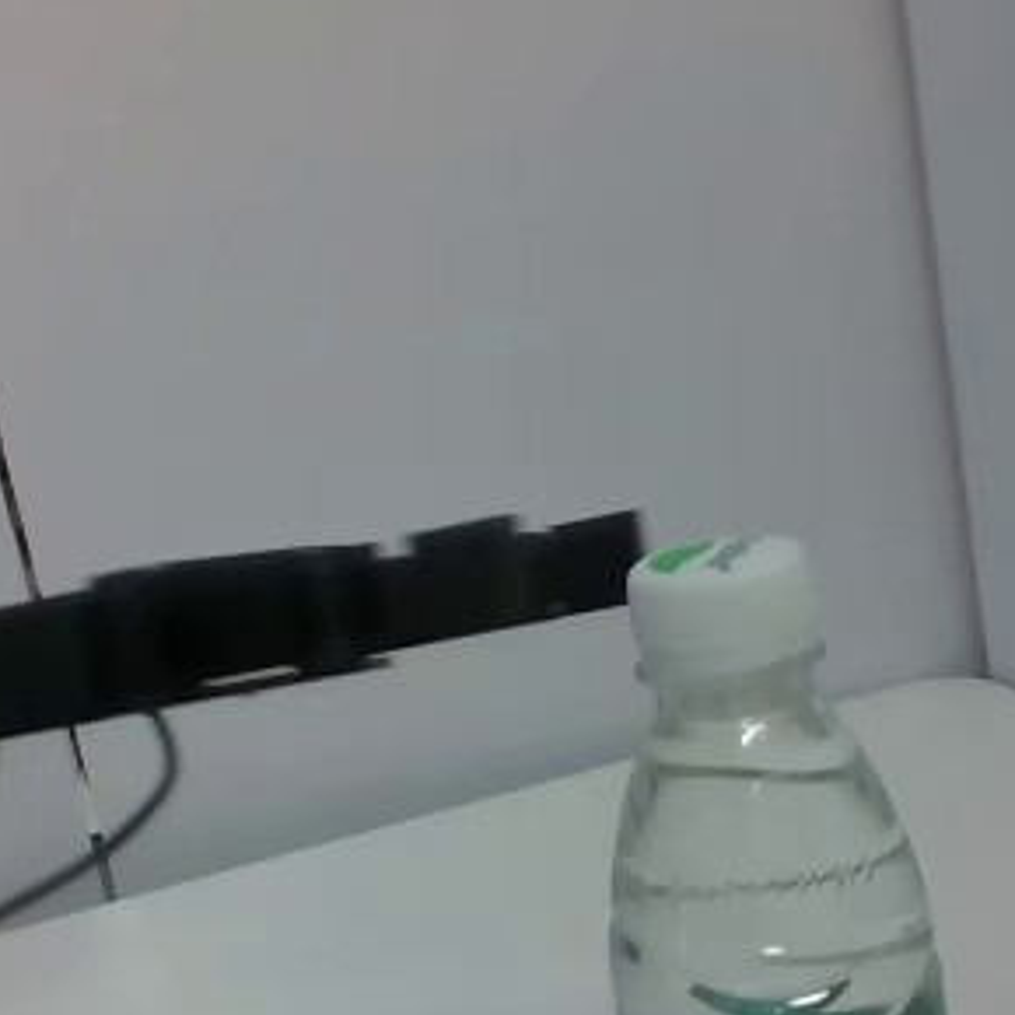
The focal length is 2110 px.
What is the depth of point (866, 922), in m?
0.37
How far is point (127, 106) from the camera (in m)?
0.74
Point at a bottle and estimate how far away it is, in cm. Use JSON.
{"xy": [775, 922], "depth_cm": 36.5}
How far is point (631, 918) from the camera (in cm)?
37.7
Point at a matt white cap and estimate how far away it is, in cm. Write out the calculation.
Location: (719, 607)
Edge pixels: (636, 621), (812, 592)
Size in pixels = sqrt((812 - 636)^2 + (621 - 592)^2) = 178 px
Real size: about 3.0 cm
Depth = focal length * real size / size in pixels = 2110 * 3.0 / 178 = 35.6 cm
